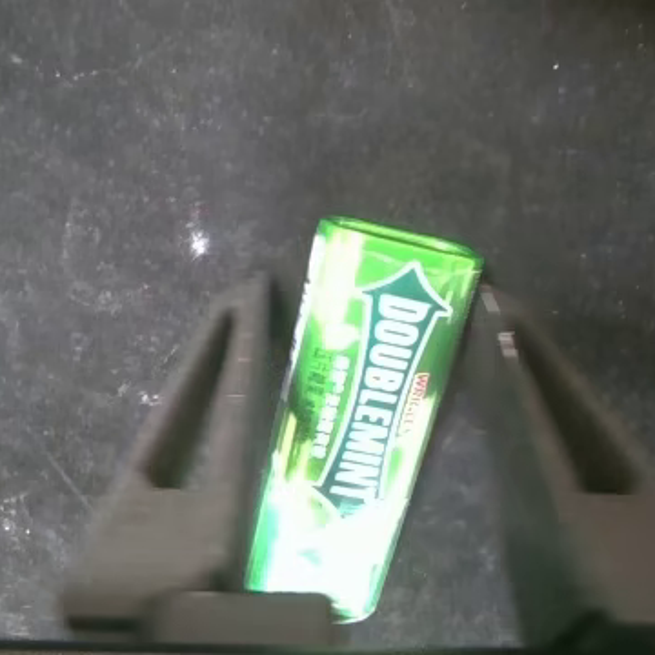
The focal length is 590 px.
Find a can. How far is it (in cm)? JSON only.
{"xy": [392, 279], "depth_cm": 10.6}
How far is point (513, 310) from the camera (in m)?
0.11
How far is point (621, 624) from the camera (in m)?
0.07
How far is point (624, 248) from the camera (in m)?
0.12
